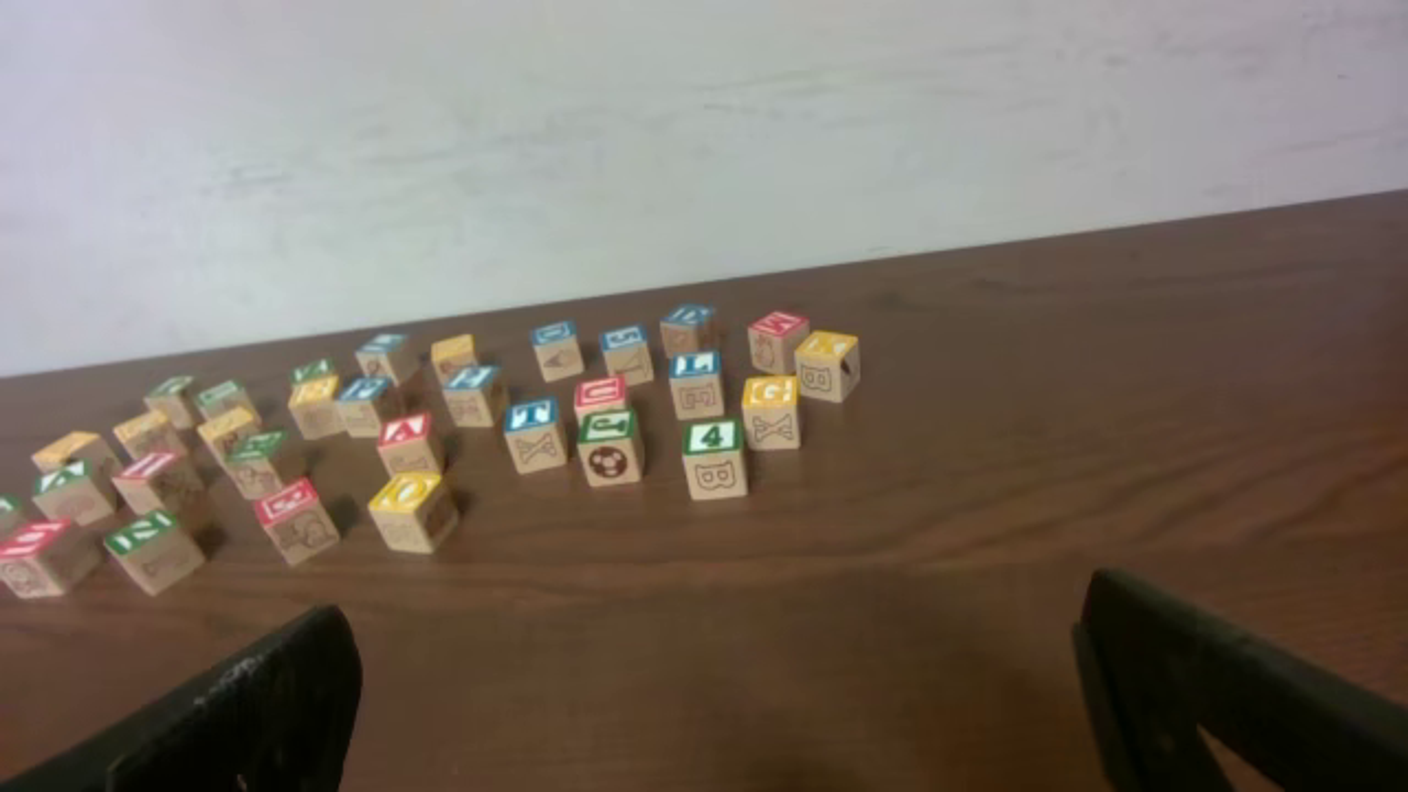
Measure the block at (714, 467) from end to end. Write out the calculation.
Real span: about 4.1 cm
Opposite edges: (710, 420), (718, 499)
Span in the image = sqrt((718 - 710)^2 + (499 - 420)^2) = 79 px
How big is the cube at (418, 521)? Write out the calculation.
Real span: about 4.5 cm
Opposite edges: (396, 476), (434, 551)
Span in the image = sqrt((434 - 396)^2 + (551 - 476)^2) = 84 px
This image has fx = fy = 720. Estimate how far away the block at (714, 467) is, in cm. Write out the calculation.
Depth = focal length * real span / span in the image = 720 * 4.1 / 79 = 37.4 cm
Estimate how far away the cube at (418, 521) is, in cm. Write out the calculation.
Depth = focal length * real span / span in the image = 720 * 4.5 / 84 = 38.6 cm
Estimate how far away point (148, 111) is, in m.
0.564
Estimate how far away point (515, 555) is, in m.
0.364
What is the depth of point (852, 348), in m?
0.428
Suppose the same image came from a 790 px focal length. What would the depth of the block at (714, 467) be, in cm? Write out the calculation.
Depth = focal length * real span / span in the image = 790 * 4.1 / 79 = 41.0 cm
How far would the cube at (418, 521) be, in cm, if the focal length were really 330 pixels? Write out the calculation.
Depth = focal length * real span / span in the image = 330 * 4.5 / 84 = 17.7 cm
